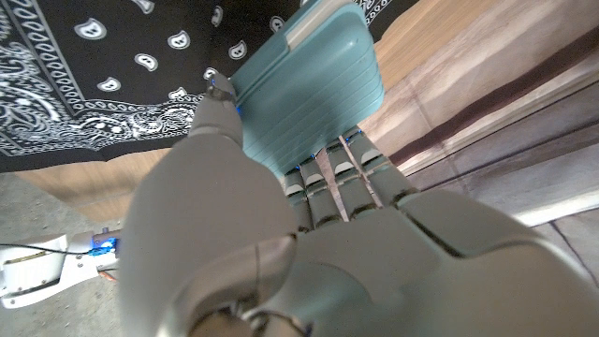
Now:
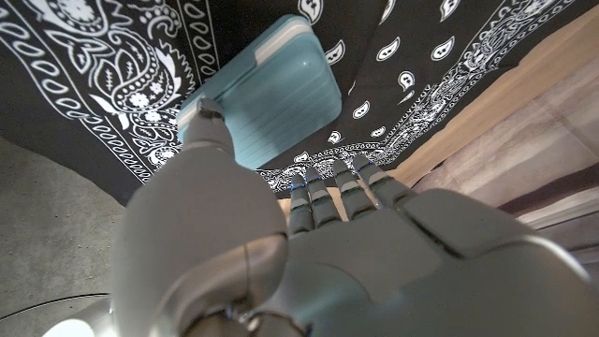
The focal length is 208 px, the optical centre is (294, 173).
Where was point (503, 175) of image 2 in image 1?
[379, 140]
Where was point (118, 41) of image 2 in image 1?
out of view
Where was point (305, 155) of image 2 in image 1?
[187, 95]
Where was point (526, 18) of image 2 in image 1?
out of view
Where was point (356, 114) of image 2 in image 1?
[234, 54]
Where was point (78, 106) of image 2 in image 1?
out of view
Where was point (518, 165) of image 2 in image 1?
[388, 132]
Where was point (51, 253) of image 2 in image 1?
out of view
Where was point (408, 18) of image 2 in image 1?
out of view
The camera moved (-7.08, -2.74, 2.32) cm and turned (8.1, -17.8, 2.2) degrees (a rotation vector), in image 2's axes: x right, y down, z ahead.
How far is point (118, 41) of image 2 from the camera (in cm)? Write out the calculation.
In image 1: out of view, so can't triangulate
Depth ~ 11.9 cm
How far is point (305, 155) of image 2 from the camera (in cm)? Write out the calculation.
In image 1: (187, 95)
Lens distortion: small
Without the rotation = (187, 95) rotated by (-8.1, 17.8, -2.2) degrees = (260, 135)
Shift in x = 260 - 305 = -45 px
Pixels from centre = 260 - 294 = -34 px
Depth = (focal length * move right - pixels from centre * move ahead) / shift = (208 * (-7.08) - (-34) * 2.32) / (-45) = (-1472.64 - (-78.88)) / (-45) = -1393.76 / (-45) = 31.0 cm
